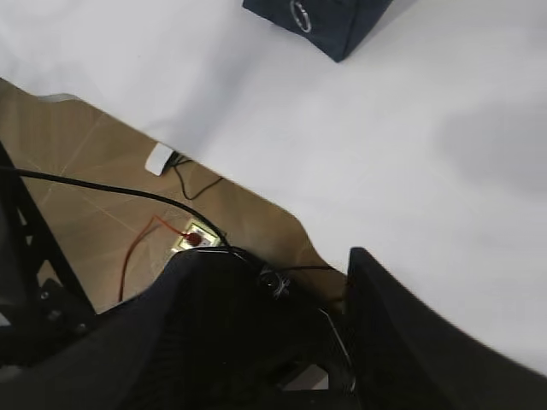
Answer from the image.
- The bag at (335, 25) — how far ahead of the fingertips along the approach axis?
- 30 cm.
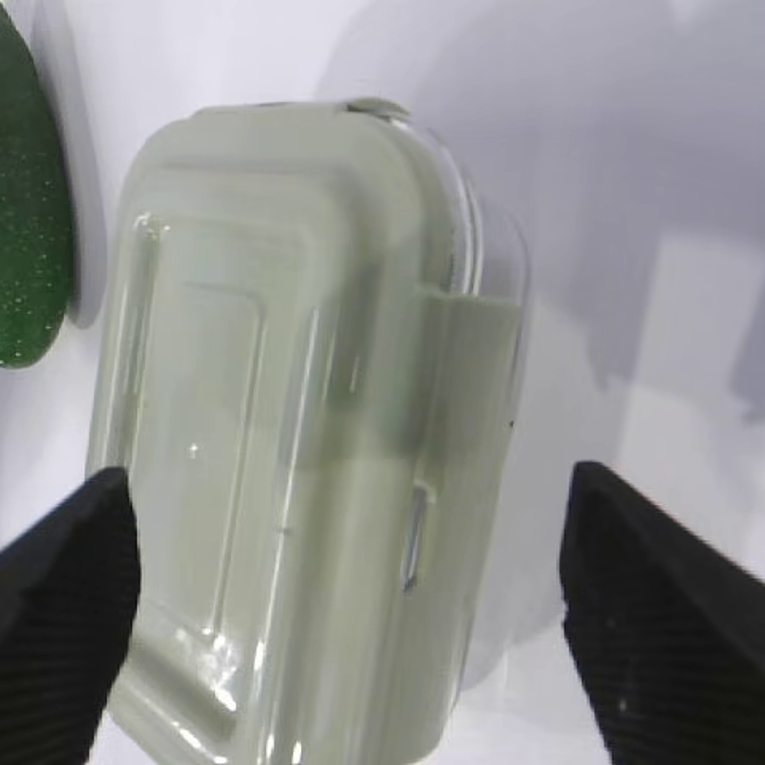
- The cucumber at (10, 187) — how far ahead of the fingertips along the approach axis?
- 20 cm.
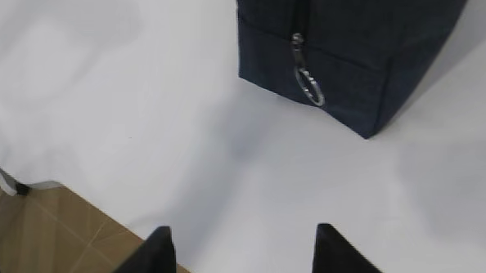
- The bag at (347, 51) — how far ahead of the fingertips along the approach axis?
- 13 cm.
